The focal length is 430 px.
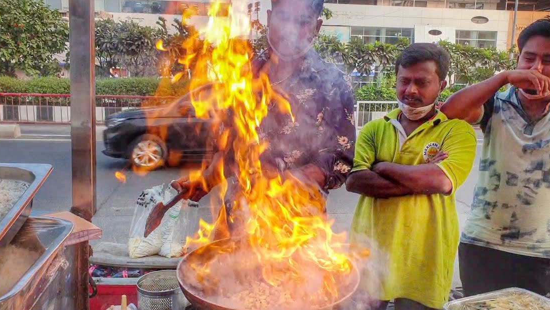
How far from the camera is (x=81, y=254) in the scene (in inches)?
110

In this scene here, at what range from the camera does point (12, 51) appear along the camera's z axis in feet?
54.3

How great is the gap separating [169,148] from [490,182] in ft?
30.1

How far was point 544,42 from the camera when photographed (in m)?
2.69

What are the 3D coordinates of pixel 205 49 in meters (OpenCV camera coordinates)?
(-0.52, -0.79, 3.21)

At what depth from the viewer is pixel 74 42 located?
310 centimetres

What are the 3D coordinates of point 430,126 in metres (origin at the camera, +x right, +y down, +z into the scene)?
(1.01, -0.18, 2.78)

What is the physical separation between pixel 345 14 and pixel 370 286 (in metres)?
34.2

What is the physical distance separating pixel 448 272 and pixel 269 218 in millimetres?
1208

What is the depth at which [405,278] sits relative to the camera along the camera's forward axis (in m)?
2.68

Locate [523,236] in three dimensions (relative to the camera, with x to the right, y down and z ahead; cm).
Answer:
(163, 53, 280)

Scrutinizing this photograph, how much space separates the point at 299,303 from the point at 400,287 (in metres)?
1.10

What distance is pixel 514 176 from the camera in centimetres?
281

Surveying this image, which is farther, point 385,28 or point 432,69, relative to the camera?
point 385,28

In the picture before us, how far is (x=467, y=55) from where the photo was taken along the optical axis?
21.6 metres

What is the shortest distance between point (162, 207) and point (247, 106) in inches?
37.6

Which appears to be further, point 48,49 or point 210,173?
point 48,49

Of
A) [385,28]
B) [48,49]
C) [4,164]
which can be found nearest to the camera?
[4,164]

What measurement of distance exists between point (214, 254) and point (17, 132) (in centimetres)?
1504

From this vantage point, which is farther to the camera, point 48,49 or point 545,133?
point 48,49

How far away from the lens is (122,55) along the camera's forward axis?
1799cm

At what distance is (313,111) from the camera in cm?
276

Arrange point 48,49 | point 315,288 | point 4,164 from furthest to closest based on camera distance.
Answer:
point 48,49 → point 4,164 → point 315,288
